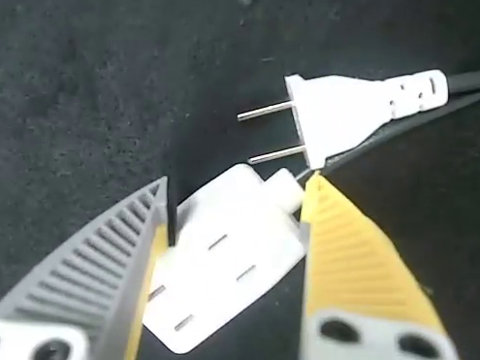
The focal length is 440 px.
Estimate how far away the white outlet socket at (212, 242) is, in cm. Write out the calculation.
Real size ~ 3.2 cm
Edge pixels: (181, 205), (258, 298)
Apparent size = sqrt((258 - 181)**2 + (298 - 205)**2) = 121 px
Distance from the camera = focal length * real size / apparent size = 440 * 3.2 / 121 = 11.6 cm
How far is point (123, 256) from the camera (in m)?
0.09
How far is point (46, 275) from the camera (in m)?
0.09
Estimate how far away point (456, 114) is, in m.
0.12
